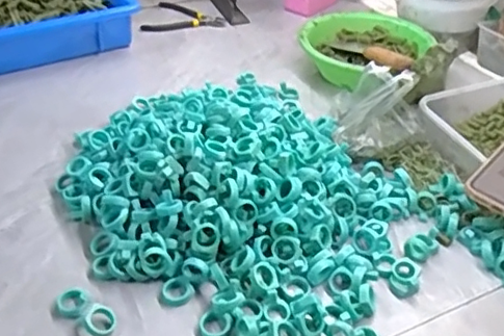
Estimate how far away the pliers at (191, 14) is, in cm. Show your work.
Edges: (139, 27), (224, 20)
True size across the line of sight ~ 15.8 cm
Apparent size = sqrt((224 - 139)**2 + (27 - 20)**2) = 85 px
Focal length ~ 600 px
Distance = focal length * true size / apparent size = 600 * 15.8 / 85 = 111.5 cm
